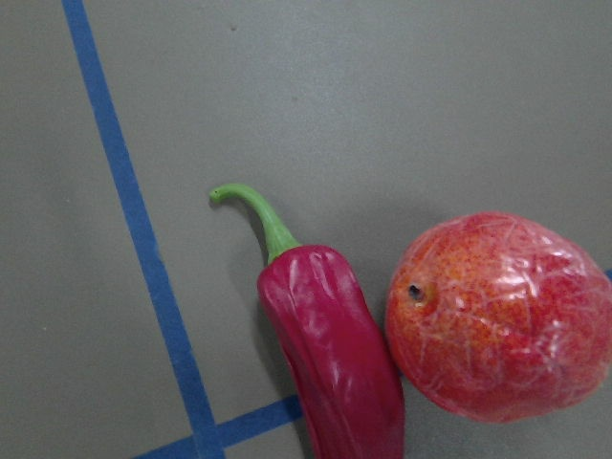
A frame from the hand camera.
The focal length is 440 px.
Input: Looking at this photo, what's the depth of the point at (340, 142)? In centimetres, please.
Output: 22.2 centimetres
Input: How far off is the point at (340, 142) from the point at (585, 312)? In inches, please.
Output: 5.1 inches
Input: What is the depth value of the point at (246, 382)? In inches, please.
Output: 7.6 inches
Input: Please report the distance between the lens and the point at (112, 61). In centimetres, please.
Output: 22.3 centimetres
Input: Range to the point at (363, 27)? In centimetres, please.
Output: 23.9 centimetres
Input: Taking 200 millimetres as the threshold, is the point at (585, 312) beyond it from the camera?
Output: nope
